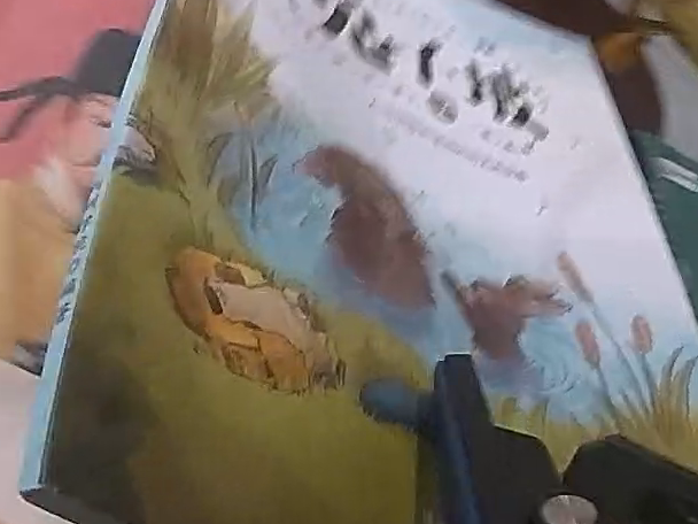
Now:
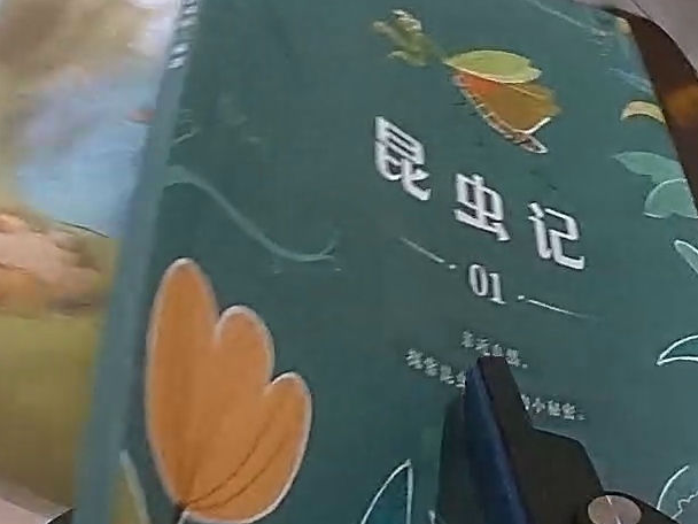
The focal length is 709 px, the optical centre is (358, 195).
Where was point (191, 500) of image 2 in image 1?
moved
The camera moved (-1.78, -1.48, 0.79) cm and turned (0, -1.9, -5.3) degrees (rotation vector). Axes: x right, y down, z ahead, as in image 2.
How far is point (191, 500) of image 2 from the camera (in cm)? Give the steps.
Match in image 1: it moved, so can't triangulate
Estimated depth ≈ 8.4 cm
